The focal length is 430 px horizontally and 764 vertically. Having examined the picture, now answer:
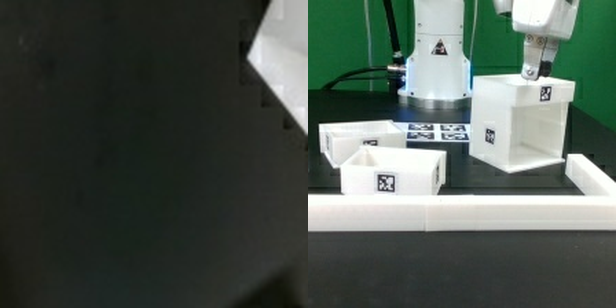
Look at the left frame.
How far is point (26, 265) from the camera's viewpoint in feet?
0.735

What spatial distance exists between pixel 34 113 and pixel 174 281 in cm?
8.6

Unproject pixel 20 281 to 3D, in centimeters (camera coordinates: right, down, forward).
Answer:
(-7.0, 3.8, 22.5)

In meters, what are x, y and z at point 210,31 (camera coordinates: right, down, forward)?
(0.027, -0.033, 0.211)

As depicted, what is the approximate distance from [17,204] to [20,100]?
0.031 m

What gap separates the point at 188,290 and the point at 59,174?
0.074 meters

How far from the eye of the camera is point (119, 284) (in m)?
0.224

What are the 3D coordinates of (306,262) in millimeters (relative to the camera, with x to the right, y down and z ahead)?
(77, 31, 222)

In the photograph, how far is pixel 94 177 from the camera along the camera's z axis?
219mm

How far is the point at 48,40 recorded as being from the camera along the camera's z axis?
0.698 feet

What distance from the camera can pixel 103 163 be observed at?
0.218 meters

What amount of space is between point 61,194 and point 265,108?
0.341ft

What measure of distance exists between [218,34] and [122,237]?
7.4 cm

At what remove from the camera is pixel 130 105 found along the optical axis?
0.215m

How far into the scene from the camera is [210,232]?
0.725 feet

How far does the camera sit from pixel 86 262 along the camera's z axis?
0.223 metres

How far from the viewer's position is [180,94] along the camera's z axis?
21.5 centimetres

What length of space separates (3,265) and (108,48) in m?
0.085
